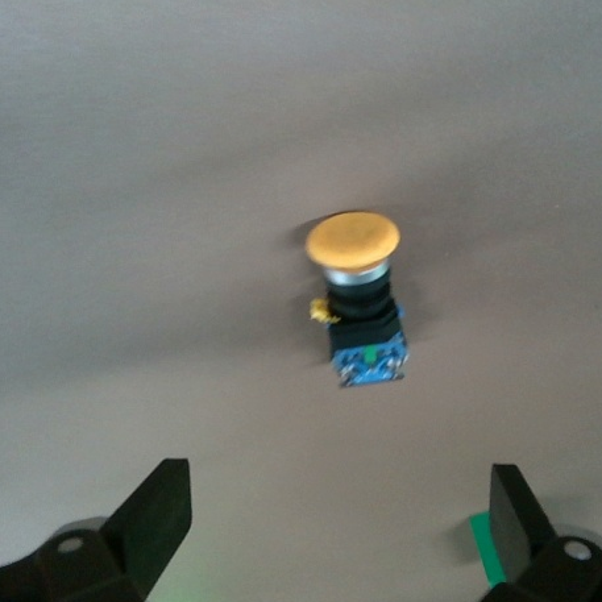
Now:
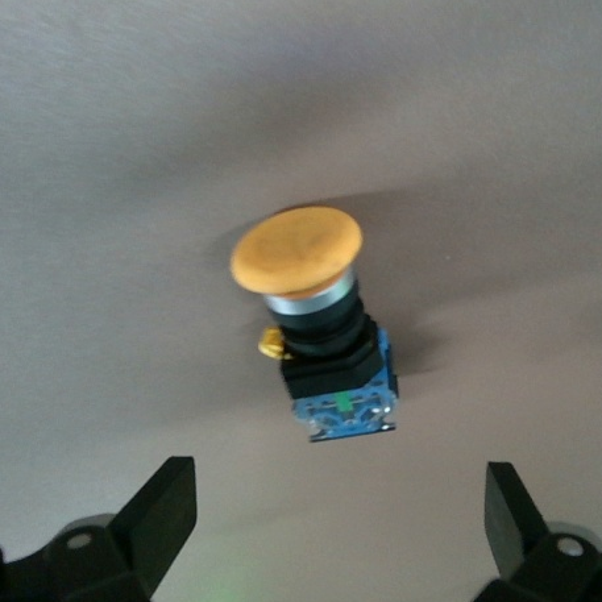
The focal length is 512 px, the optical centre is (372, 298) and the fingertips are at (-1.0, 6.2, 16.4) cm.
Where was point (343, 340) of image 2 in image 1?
[377, 306]
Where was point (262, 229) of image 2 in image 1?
[327, 224]
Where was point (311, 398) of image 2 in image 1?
[346, 350]
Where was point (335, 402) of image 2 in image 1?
[364, 354]
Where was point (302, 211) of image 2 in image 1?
[354, 214]
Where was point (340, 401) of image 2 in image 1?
[368, 353]
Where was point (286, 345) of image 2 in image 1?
[333, 309]
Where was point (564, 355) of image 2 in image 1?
[527, 326]
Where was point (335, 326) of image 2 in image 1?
[374, 295]
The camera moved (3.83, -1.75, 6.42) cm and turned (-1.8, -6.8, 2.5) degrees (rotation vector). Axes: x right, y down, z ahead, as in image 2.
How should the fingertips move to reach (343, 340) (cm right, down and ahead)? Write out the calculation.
In image 1: (377, 306)
Lens distortion: small
With the camera's turn undone = (377, 306) rotated by (1.8, 6.8, -2.5) degrees = (438, 288)
Parallax in x = 438 − 343 = 95 px
Pixels from centre = 438 − 372 = 66 px
Depth = (focal length × move right − pixels from centre × move ahead) / parallax = (512 × 3.83 − 66 × 6.42) / 95 = (1960.96 − 423.72) / 95 = 1537.24 / 95 = 16.2 cm
Right of the camera = (x − centre x) × depth / focal length = (343 − 372) × 16.2 / 512 = -0.9 cm
Down from the camera = (y − centre y) × depth / focal length = (340 − 298) × 16.2 / 512 = 1.3 cm
Offset = (right, down, depth) − fingertips = (-0.9, 1.3, 16.2) − (-1.0, 6.2, 16.4) = (0.1, -4.9, -0.2) cm
Would the fingertips close on that exact spot? no
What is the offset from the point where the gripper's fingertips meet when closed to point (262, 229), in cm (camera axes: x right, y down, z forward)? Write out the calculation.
In image 1: (327, 224)
Lens distortion: small
With the camera's turn undone = (327, 224) rotated by (1.8, 6.8, -2.5) degrees = (384, 209)
Parallax in x = 384 − 262 = 122 px
Pixels from centre = 384 − 372 = 12 px
Depth = (focal length × move right − pixels from centre × move ahead) / parallax = (512 × 3.83 − 12 × 6.42) / 122 = (1960.96 − 77.04) / 122 = 1883.92 / 122 = 15.4 cm
Right of the camera = (x − centre x) × depth / focal length = (262 − 372) × 15.4 / 512 = -3.3 cm
Down from the camera = (y − centre y) × depth / focal length = (229 − 298) × 15.4 / 512 = -2.1 cm
Offset = (right, down, depth) − fingertips = (-3.3, -2.1, 15.4) − (-1.0, 6.2, 16.4) = (-2.3, -8.3, -1.0) cm
Would the fingertips close on that exact spot? no
